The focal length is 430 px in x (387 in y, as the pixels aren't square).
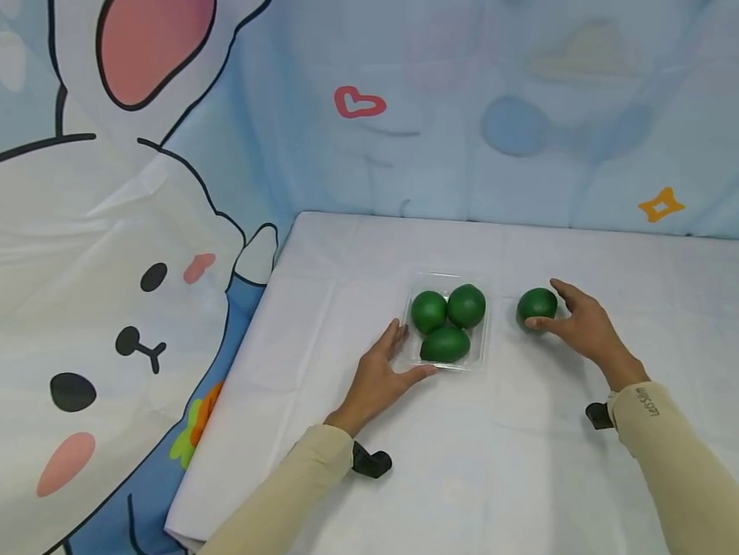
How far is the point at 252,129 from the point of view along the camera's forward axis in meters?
0.62

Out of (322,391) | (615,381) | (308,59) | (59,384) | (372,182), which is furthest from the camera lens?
(372,182)

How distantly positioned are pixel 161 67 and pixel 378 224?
1.495 ft

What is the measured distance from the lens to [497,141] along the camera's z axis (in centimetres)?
60.8

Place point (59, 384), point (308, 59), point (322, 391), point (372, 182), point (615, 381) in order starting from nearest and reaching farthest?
point (59, 384), point (615, 381), point (308, 59), point (322, 391), point (372, 182)

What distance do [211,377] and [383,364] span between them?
0.806 ft

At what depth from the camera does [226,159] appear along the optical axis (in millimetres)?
571

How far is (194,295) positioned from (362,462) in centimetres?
31.7

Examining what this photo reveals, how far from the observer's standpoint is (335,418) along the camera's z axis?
1.703 feet

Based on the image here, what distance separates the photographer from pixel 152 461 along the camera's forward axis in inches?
20.11

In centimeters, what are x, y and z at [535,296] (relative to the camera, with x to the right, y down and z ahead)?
(25.0, 3.2, 62.9)

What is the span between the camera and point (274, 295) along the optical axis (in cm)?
74.2

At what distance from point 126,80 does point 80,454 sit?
1.231ft

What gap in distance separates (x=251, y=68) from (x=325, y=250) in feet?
1.11

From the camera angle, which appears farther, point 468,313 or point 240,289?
point 240,289

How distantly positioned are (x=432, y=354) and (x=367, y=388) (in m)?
0.13

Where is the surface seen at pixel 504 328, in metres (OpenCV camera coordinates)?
(0.208, 0.087, 0.645)

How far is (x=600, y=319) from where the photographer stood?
52.4cm

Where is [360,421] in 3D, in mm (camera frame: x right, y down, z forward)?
(-10, 191, 510)

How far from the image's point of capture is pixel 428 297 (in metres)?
0.65

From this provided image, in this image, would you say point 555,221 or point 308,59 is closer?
point 308,59

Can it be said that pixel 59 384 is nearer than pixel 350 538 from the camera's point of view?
Yes

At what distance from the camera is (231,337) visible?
0.66 metres
